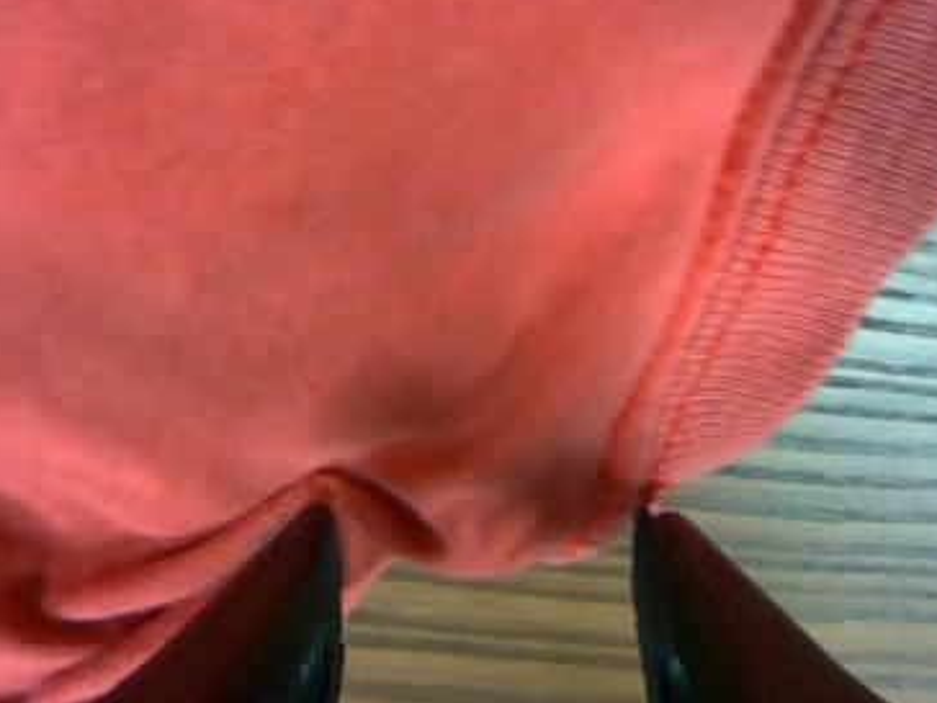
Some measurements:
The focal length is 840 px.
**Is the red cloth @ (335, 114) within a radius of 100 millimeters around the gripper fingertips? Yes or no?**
Yes

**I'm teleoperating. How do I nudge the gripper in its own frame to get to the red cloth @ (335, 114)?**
22 millimeters to the left, then 41 millimeters up, then 32 millimeters forward

